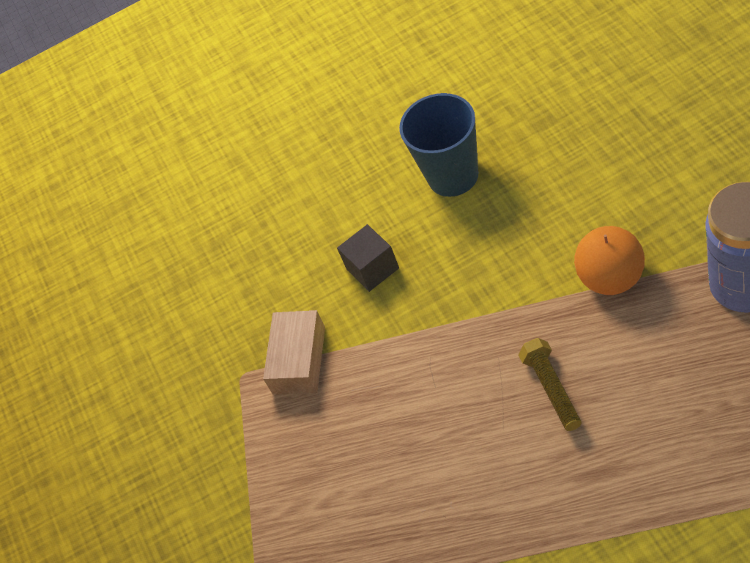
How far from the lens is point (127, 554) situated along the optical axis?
1.198m

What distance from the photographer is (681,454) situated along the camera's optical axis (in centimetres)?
112.8

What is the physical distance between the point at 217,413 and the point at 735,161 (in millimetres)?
541

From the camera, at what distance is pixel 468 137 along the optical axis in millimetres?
1264

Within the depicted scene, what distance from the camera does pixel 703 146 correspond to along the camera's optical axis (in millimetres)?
1295

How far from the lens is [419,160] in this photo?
128.5 centimetres

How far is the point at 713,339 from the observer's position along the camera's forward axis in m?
1.179

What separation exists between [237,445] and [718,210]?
47.3 cm

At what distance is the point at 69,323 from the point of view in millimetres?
1357

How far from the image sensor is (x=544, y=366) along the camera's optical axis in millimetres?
1180

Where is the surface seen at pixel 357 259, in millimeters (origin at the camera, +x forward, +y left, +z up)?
(1270, 16, 21)

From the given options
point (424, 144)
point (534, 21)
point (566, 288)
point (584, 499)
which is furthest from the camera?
point (534, 21)

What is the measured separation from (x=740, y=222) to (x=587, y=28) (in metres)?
0.384

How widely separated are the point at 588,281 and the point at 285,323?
0.923 feet

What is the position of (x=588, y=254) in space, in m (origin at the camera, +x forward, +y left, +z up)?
(1.195, -0.188, 0.024)

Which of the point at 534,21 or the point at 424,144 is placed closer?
the point at 424,144

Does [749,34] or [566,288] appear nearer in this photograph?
[566,288]
